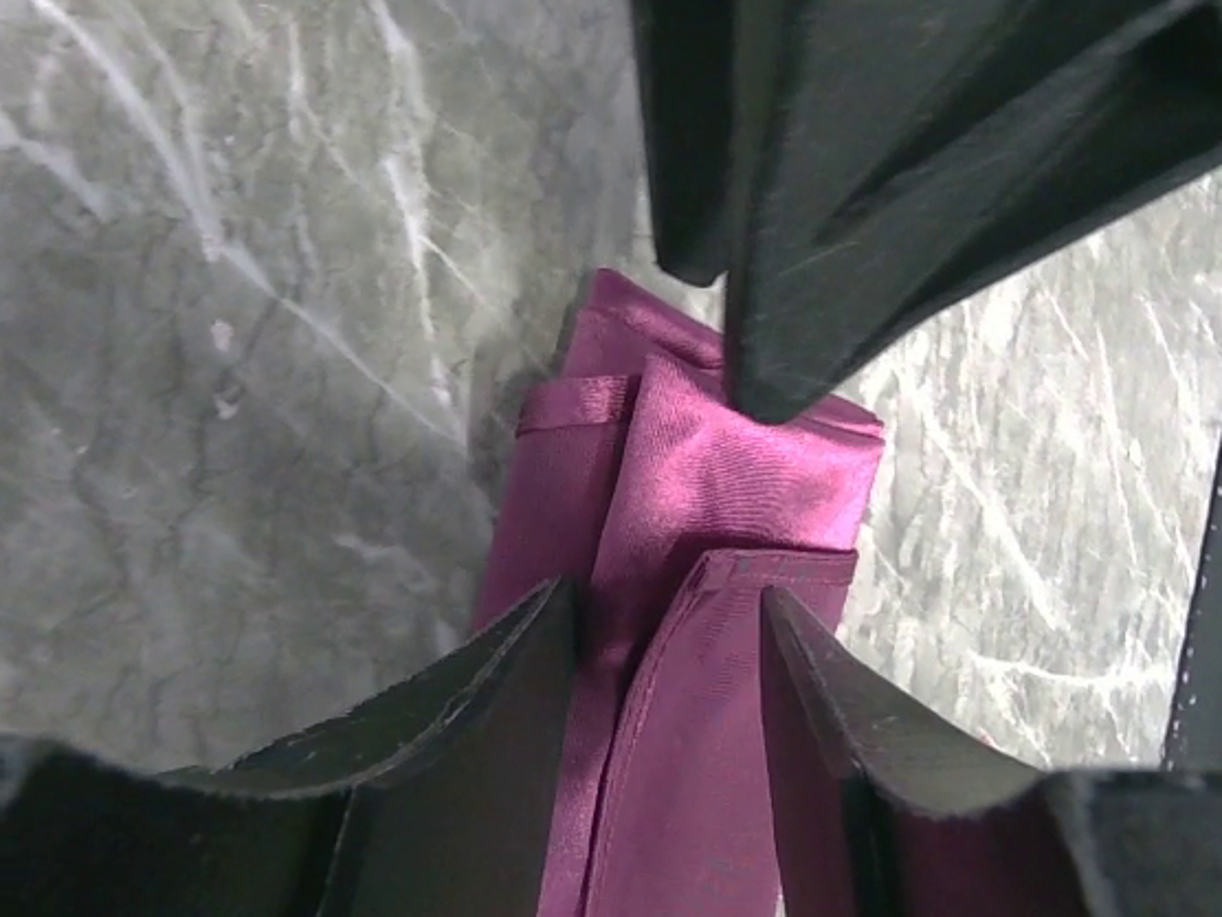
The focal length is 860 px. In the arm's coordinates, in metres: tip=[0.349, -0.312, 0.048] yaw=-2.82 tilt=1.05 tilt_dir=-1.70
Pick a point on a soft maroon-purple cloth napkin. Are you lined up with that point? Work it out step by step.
Soft maroon-purple cloth napkin: at (656, 498)
Where the gripper would land if it went straight down: (634, 601)
Error right in the picture: about 0.002 m
Error up in the picture: about 0.019 m
Picture right, in the arm's axes = (cos(yaw), sin(yaw)) = (cos(-2.82), sin(-2.82)) = (-0.949, -0.316)
Picture up, in the arm's axes = (-sin(yaw), cos(yaw)) = (0.316, -0.949)
Move = error right * picture right + error up * picture up = 0.002 * (-0.949, -0.316) + 0.019 * (0.316, -0.949) = (0.004, -0.019) m
Target = tip + move = (0.349, -0.312) + (0.004, -0.019) = (0.353, -0.331) m
Distance to move = sqrt(0.004^2 + (-0.019)^2) = 0.019 m
Lined up (within 0.02 m)? 0.019 < 0.02, so yes
